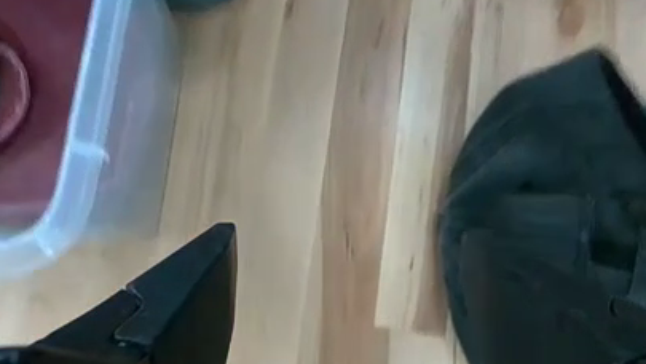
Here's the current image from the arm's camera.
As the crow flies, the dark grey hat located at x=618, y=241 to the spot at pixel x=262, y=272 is 223 mm.
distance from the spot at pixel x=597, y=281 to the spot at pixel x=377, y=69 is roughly 194 mm
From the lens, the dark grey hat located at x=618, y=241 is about 319 mm away.
